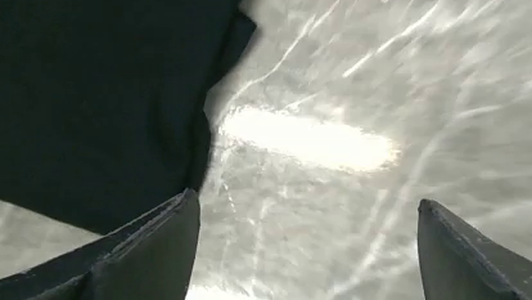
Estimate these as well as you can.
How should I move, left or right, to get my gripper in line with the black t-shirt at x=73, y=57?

left

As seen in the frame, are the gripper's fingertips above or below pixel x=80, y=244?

above

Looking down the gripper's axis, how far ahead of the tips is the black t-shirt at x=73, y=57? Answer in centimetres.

19.5

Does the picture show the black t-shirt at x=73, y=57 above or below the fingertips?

above

